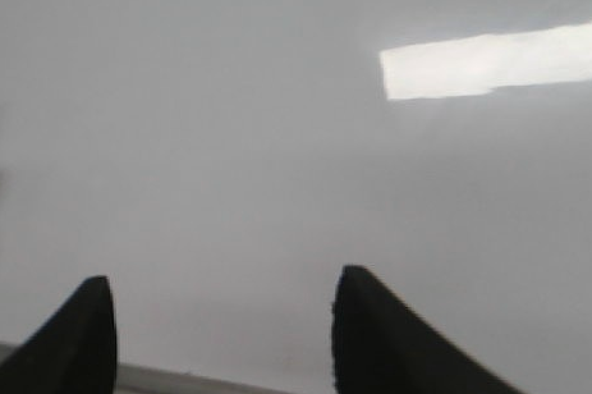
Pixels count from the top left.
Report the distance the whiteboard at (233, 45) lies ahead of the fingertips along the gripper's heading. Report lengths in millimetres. Approx. 206 millimetres.
